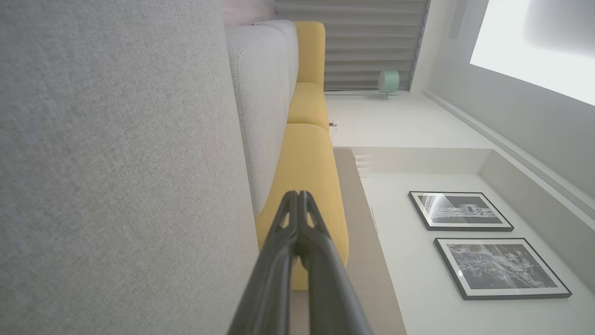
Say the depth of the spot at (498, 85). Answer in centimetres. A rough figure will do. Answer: 228 cm
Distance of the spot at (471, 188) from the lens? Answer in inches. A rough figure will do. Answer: 80 in
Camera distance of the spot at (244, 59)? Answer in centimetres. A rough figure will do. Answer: 59 cm
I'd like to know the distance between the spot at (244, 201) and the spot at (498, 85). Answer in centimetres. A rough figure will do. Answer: 294 cm
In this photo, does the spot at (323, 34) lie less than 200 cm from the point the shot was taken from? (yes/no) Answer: no
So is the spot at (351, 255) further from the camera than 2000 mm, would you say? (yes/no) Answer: no
